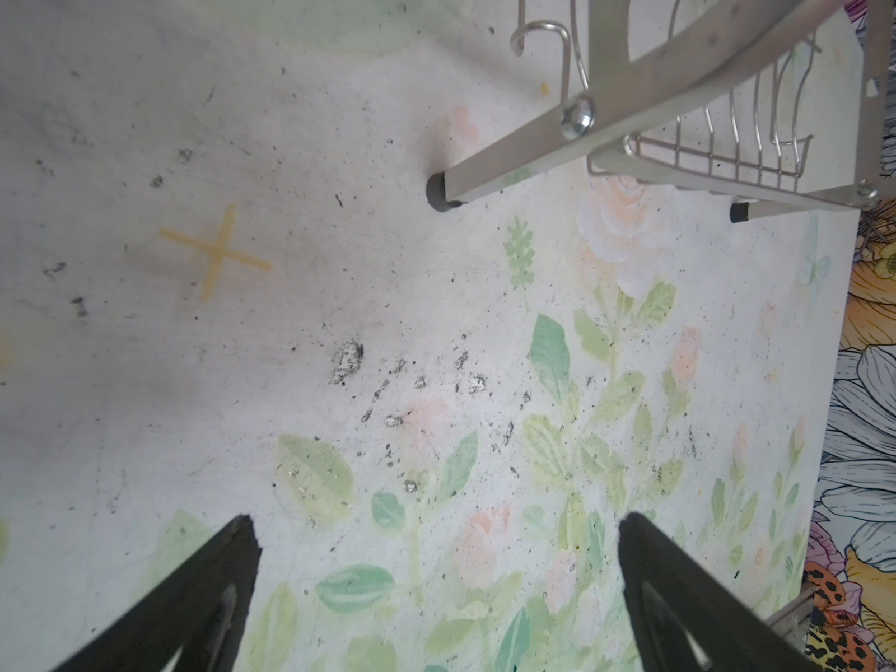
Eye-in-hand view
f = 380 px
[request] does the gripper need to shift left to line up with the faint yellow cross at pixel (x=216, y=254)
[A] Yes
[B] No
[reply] A
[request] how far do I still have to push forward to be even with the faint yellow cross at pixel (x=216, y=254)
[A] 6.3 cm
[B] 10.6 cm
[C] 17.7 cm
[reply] A
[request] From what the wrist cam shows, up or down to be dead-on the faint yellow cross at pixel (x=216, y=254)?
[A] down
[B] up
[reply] B
